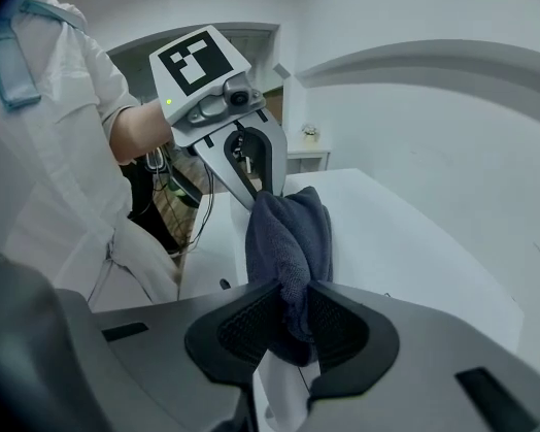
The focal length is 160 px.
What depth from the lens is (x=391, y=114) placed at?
1.871 ft

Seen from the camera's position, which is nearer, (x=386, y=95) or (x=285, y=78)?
(x=386, y=95)

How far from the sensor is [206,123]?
0.454ft

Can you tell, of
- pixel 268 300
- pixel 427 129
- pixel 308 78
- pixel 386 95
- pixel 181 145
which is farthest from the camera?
pixel 308 78

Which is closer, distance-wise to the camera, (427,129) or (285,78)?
(427,129)

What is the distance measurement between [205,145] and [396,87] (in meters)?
0.96

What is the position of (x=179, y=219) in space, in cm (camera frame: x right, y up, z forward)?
(-109.8, -4.9, 181.0)

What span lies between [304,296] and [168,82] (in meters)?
0.20

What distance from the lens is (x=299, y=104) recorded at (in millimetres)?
1569

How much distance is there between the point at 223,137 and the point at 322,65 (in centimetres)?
136.9

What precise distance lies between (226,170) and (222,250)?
1.238 ft

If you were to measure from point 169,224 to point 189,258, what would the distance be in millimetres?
1595

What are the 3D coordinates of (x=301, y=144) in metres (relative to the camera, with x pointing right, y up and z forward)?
(0.280, 0.659, 1.328)

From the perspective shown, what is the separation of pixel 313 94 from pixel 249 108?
1710 millimetres

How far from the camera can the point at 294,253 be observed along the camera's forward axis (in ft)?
0.38

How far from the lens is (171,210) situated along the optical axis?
6.305 ft

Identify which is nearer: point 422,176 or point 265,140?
point 265,140

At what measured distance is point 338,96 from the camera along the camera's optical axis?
3.130 feet

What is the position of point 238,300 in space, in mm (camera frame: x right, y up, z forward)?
(-18, -46, 81)

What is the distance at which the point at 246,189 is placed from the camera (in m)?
0.16

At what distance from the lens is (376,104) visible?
0.64 metres

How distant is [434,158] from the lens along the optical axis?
1.356 ft

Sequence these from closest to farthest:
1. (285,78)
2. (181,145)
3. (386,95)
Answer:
(181,145) < (386,95) < (285,78)
